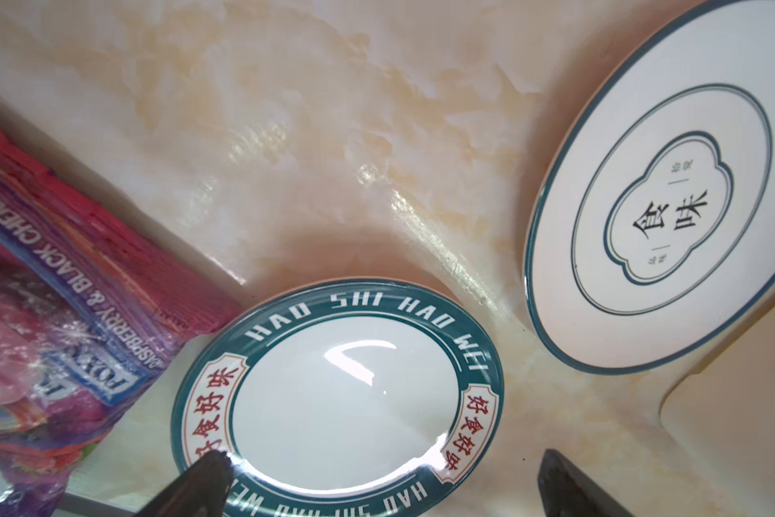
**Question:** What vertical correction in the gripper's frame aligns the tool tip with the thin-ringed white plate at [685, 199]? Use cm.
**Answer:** 4.7 up

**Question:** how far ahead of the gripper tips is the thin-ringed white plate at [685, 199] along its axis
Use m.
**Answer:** 0.112

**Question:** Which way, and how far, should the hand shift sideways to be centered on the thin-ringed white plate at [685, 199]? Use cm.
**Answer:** 16.8 right

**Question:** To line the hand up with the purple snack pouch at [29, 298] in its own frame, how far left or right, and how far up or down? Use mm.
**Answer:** 112 left / 37 up

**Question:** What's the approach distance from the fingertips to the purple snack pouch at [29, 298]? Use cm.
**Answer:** 3.0

